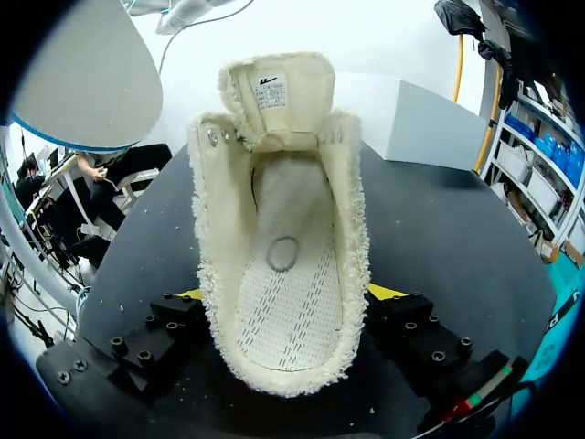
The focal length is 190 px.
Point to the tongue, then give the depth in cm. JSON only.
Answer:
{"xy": [272, 96], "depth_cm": 13.7}

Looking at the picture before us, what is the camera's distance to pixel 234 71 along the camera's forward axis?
103 millimetres

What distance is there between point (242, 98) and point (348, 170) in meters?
0.099

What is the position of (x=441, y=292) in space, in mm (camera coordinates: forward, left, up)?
(114, -119, -61)

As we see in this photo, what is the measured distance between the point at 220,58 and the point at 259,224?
4.808 feet

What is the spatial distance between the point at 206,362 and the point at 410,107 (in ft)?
1.224

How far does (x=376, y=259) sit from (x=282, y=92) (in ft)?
0.508

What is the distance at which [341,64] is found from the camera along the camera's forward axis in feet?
3.450

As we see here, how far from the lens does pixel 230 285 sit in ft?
0.305

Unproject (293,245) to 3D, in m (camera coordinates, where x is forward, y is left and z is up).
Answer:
(0.138, 0.000, -0.020)

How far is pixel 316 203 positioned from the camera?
17.5 cm

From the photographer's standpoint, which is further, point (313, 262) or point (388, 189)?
point (388, 189)

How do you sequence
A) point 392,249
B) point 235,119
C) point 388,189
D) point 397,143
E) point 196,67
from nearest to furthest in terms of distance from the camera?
1. point 235,119
2. point 392,249
3. point 388,189
4. point 397,143
5. point 196,67

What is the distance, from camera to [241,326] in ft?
0.293

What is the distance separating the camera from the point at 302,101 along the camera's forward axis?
0.442 feet

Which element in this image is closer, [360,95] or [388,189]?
[388,189]

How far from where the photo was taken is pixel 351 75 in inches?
13.14

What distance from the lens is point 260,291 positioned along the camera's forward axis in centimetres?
10.8
